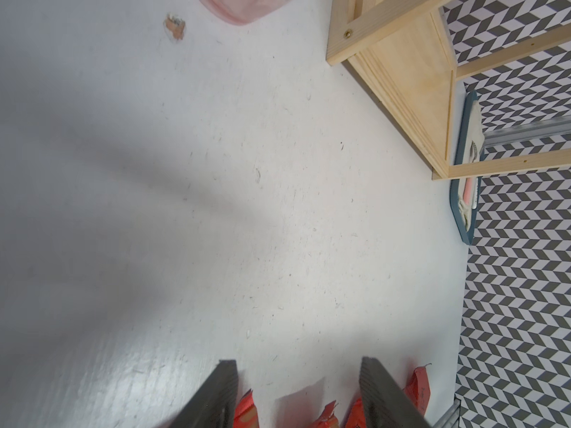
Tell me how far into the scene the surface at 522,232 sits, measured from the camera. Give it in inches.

25.3 inches

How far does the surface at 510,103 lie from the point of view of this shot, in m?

0.626 metres

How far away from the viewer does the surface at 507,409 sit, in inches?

21.9 inches

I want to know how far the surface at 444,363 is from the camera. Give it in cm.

49.9 centimetres

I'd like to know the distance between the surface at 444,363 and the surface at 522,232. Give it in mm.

418 millimetres

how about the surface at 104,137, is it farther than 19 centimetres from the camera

No

